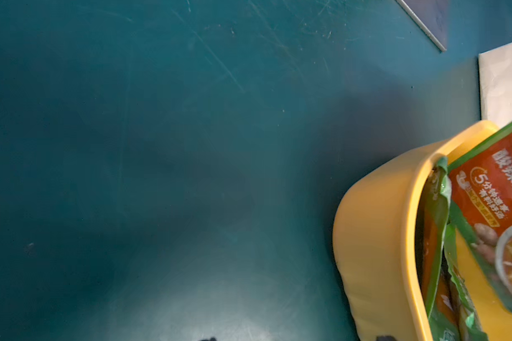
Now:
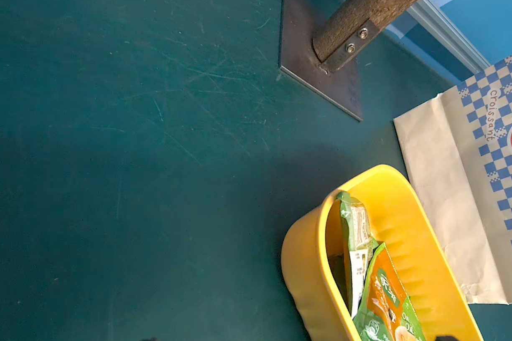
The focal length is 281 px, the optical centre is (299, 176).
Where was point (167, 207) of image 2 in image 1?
[194, 147]
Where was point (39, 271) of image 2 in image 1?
[3, 231]
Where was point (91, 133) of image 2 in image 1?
[78, 16]
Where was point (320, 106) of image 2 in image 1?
[399, 23]
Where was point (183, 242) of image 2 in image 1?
[213, 199]
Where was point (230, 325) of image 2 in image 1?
[266, 307]
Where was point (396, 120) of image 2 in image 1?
[482, 56]
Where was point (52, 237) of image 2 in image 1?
[21, 181]
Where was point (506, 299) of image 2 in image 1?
out of view
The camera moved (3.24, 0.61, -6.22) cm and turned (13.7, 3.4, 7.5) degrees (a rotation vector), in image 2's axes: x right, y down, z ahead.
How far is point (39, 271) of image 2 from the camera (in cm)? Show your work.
Match in image 1: (3, 231)
Lens distortion: small, but non-square pixels can throw off triangulation
Depth by eye ~ 14.1 cm
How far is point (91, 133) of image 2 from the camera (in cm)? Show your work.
Match in image 1: (78, 16)
Lens distortion: small, but non-square pixels can throw off triangulation
Depth by eye ~ 17.2 cm
